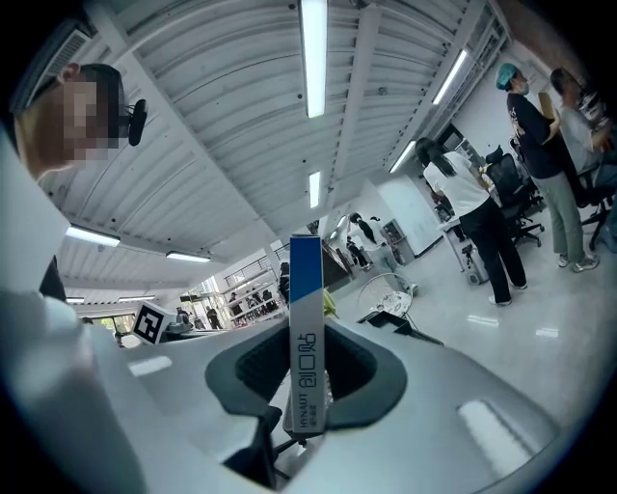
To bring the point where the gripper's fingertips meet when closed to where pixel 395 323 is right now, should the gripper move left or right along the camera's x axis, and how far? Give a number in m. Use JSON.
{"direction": "right", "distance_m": 0.453}

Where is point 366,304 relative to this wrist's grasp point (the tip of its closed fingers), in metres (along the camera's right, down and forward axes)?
(1.184, 1.101, 2.635)

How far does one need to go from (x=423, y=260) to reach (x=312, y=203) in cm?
297.1

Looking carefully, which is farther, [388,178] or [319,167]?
[388,178]

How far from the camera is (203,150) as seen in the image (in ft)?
3.809

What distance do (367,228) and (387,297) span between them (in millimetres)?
1138

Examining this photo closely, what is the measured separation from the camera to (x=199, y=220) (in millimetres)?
2274

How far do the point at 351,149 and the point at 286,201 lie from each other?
1.816 meters

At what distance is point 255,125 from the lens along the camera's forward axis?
1.381 meters

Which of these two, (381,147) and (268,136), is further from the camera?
(381,147)

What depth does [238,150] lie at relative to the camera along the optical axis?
5.123 ft

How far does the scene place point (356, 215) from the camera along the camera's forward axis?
7.334 ft

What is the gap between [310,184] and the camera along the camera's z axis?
7.970 feet

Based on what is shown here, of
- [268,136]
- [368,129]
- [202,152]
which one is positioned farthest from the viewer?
[368,129]

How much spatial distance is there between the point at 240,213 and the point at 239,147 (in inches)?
59.54

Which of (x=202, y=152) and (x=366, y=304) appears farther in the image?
(x=366, y=304)

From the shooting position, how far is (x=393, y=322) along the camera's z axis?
0.650 m

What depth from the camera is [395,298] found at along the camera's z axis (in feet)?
3.935

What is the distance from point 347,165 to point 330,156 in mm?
771

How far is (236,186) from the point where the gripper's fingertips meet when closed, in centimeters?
250.4

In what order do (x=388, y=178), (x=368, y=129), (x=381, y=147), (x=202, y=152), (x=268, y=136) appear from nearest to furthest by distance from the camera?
(x=202, y=152) < (x=268, y=136) < (x=368, y=129) < (x=381, y=147) < (x=388, y=178)

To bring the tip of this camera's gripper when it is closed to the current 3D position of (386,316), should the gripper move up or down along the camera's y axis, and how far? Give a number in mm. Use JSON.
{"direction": "down", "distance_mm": 338}

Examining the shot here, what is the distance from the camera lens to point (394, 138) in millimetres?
2756

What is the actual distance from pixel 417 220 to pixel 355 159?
97.36 inches

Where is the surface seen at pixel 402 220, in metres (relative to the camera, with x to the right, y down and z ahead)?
(2.598, -0.753, 3.614)

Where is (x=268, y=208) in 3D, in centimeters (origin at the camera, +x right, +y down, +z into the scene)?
(-92.6, -88.8, 322.4)

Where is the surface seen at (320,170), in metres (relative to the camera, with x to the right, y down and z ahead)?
(0.244, -1.614, 2.833)
